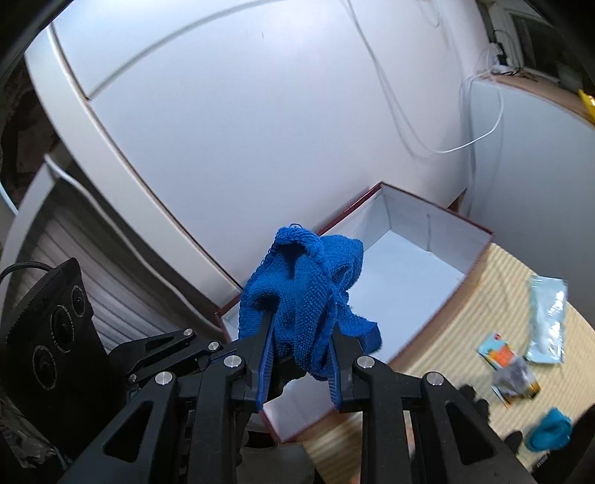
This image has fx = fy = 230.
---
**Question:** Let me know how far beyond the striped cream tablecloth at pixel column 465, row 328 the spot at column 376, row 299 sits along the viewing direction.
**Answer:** Roughly 9 centimetres

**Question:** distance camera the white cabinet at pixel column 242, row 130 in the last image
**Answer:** Roughly 21 centimetres

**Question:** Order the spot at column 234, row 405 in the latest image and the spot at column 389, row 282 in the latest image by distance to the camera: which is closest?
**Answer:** The spot at column 234, row 405 in the latest image

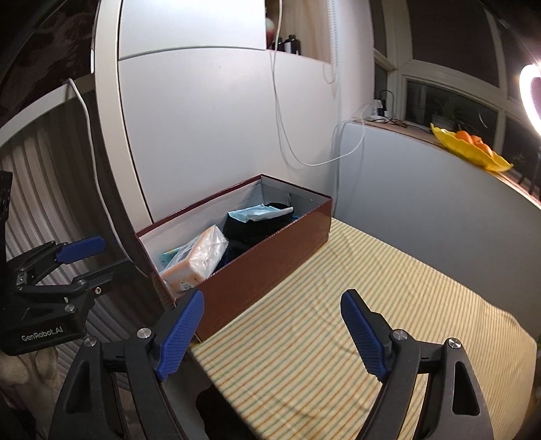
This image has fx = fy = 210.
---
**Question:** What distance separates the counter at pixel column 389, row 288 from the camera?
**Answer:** Roughly 32 centimetres

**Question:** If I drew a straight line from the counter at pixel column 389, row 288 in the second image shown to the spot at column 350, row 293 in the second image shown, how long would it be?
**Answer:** Roughly 28 centimetres

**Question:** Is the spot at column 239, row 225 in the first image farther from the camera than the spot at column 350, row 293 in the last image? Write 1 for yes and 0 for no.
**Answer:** 1

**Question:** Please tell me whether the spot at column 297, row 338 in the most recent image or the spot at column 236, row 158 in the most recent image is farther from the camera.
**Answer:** The spot at column 236, row 158 in the most recent image

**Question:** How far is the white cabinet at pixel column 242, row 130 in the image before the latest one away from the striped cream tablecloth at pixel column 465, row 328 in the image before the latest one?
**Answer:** Roughly 35 centimetres

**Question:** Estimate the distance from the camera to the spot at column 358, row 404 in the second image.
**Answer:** Roughly 18 centimetres

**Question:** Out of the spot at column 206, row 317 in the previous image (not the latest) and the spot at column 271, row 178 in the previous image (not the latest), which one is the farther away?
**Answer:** The spot at column 206, row 317 in the previous image (not the latest)

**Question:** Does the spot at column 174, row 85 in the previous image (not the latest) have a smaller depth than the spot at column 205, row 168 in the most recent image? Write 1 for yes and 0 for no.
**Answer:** 1

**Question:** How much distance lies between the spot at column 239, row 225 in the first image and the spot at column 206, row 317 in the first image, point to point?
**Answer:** Roughly 16 centimetres

